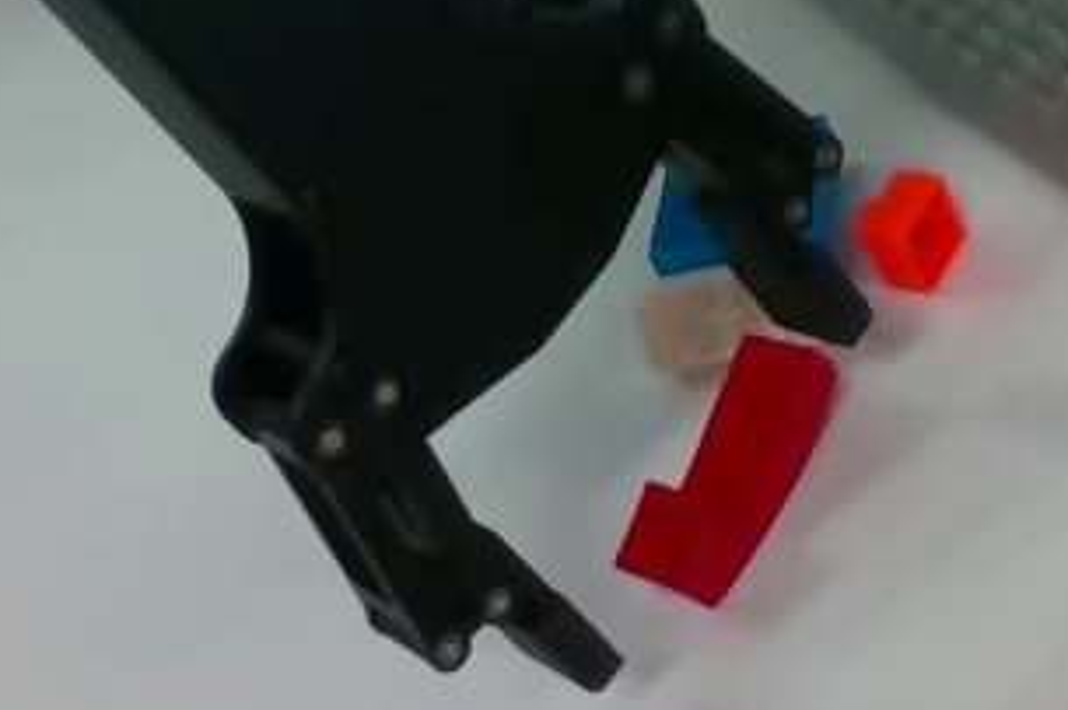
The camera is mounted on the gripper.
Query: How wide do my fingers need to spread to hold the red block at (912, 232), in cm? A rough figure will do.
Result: 2
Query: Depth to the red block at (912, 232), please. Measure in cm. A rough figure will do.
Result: 37
